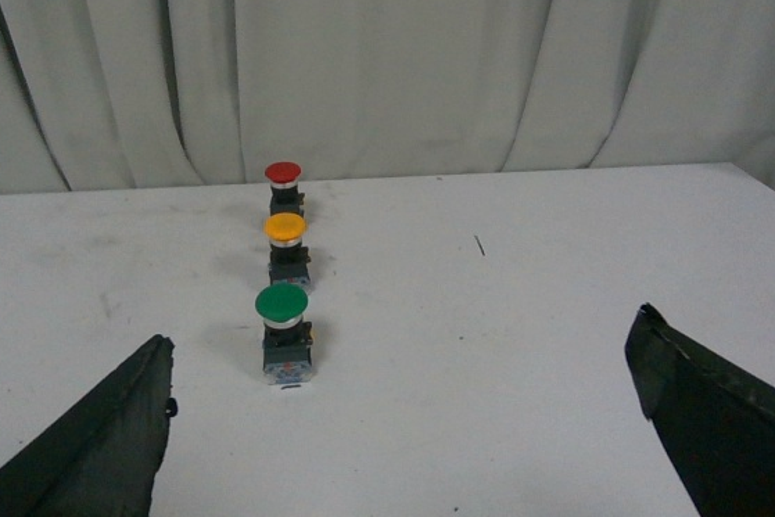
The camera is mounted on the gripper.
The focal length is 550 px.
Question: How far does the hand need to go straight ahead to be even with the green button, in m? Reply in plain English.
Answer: The green button lies ahead of the gripper tips, along the gripper axis, by 0.234 m.

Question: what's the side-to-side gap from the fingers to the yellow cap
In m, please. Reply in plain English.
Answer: For the fingers to line up with the yellow cap, the hand should shift 0.054 m left.

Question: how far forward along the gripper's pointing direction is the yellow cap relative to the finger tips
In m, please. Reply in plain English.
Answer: Projected onto the approach axis, the distance from the fingertips to the yellow cap comes to 0.337 m.

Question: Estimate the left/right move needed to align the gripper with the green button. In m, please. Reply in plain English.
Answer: The sideways correction needed to align the end effector with the green button is 0.048 m left.

